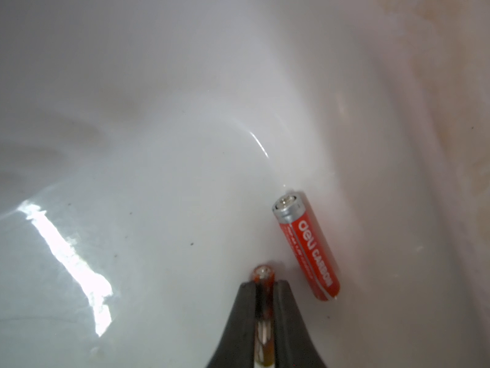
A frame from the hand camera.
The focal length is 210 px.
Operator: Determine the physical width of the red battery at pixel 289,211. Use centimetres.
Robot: 1.2 centimetres
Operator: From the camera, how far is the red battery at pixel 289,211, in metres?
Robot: 0.089 metres
